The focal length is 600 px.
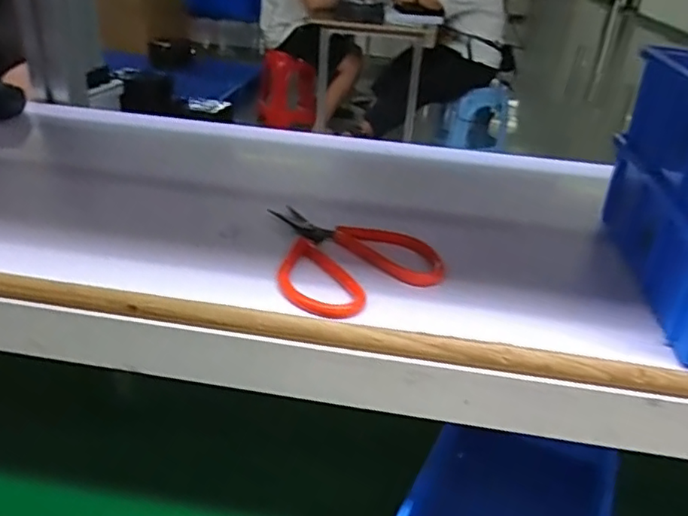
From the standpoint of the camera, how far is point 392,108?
263.7 centimetres

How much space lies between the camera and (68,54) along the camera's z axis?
59.7 centimetres

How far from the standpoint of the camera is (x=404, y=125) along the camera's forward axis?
2663 mm

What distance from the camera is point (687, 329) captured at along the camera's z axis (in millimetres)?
299

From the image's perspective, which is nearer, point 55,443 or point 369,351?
point 369,351

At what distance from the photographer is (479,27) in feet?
8.410

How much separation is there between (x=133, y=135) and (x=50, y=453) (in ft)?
1.027

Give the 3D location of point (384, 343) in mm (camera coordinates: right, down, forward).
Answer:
(21, 45, 314)

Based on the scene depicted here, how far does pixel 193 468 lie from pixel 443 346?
417 millimetres

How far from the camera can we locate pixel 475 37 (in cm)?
259.8

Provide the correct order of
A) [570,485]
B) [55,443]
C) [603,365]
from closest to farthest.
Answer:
[603,365] < [570,485] < [55,443]

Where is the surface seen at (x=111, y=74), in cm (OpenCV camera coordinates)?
(-97.7, -77.2, 251.5)

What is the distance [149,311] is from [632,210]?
30.0cm

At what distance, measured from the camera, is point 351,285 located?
33.5cm

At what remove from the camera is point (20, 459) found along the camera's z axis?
0.551 metres

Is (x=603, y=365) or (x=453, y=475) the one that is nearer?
(x=603, y=365)

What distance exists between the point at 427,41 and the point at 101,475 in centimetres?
241.6

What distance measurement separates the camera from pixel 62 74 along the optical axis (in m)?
0.599

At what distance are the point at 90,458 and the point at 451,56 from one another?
2.445 metres

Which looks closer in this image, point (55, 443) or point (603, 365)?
point (603, 365)

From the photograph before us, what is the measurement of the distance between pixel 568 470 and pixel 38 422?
18.07 inches

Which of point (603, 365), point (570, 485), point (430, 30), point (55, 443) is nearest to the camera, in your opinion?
point (603, 365)

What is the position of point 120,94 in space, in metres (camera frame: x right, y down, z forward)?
(-0.953, -0.699, 2.560)
